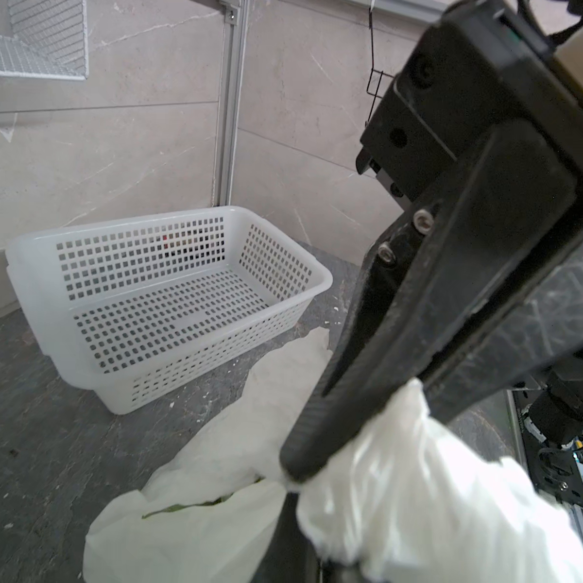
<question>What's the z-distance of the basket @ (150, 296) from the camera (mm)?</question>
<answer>517</answer>
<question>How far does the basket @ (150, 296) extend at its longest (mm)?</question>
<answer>354</answer>
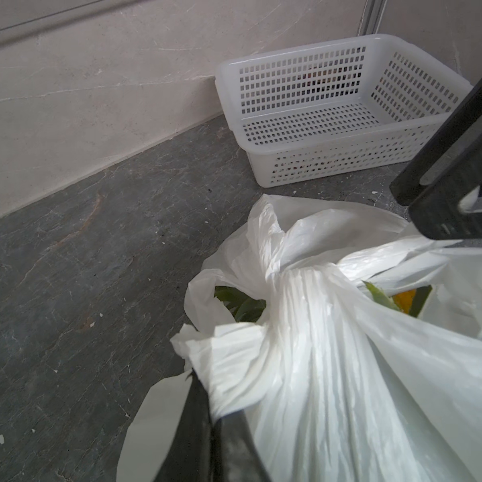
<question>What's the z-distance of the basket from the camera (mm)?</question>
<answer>561</answer>
